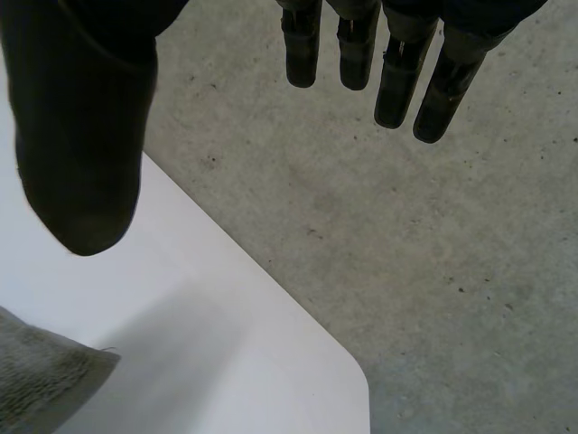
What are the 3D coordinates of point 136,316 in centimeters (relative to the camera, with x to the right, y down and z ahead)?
(-14.3, 9.8, 34.0)

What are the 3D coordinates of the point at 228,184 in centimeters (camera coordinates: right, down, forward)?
(-9.8, -4.9, 60.3)

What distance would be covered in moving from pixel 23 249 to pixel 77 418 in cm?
15.2

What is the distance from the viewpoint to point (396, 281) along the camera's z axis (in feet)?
1.894

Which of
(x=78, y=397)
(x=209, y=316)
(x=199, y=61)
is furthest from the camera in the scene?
(x=199, y=61)

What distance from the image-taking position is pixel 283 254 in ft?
1.995

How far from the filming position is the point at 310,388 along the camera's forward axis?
0.455 m

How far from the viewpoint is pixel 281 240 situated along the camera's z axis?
60.4cm

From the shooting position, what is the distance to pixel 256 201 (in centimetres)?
59.9

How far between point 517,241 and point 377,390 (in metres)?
0.337

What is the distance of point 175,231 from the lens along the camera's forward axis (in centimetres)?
50.3

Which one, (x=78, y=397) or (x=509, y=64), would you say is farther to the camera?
(x=509, y=64)

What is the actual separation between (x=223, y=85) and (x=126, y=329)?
40.2 centimetres

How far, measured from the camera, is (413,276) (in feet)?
1.869

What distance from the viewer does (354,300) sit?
598 mm

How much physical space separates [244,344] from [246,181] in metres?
0.272

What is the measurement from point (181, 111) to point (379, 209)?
362 millimetres

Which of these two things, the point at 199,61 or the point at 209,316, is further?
the point at 199,61

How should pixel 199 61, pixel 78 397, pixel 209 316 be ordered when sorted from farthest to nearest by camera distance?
pixel 199 61
pixel 209 316
pixel 78 397

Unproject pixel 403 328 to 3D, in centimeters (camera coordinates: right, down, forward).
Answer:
(19.6, 19.1, 59.1)

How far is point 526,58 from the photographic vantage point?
0.478 metres

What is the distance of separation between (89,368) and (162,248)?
0.646 feet
